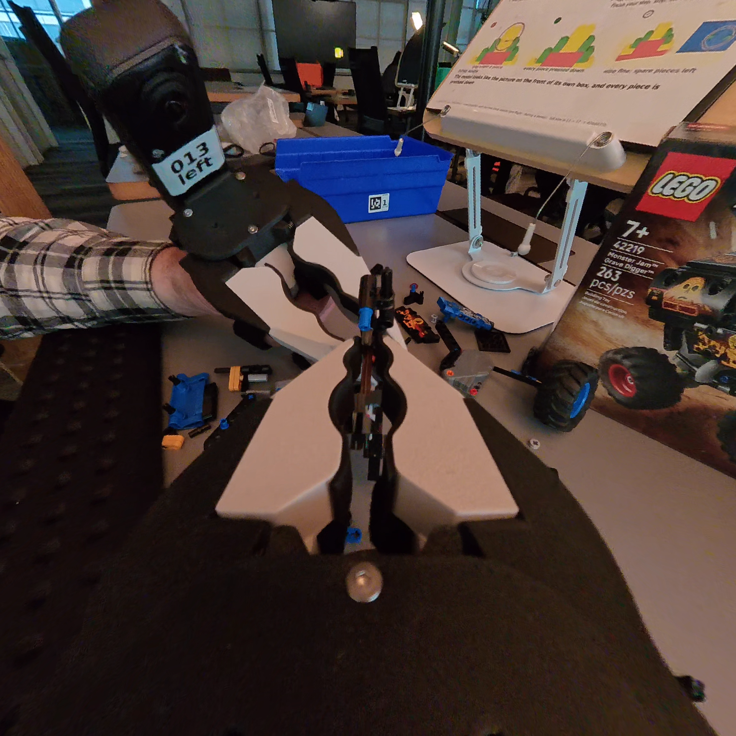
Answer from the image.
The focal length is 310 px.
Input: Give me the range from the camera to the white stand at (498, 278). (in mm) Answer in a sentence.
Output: Looking through the camera, the white stand at (498, 278) is about 415 mm away.
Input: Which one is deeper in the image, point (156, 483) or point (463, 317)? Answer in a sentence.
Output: Between point (463, 317) and point (156, 483), the one lying at greater depth is point (463, 317).
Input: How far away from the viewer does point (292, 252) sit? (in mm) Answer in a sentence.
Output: Along the camera's viewing axis, point (292, 252) is 182 mm out.
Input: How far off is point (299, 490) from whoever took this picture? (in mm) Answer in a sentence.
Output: The camera sees point (299, 490) at a depth of 68 mm.
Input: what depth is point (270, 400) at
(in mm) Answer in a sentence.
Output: Relative to the camera, point (270, 400) sits at a depth of 93 mm.
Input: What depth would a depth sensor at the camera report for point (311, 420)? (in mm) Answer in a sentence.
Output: Point (311, 420) lies at roughly 86 mm from the camera.
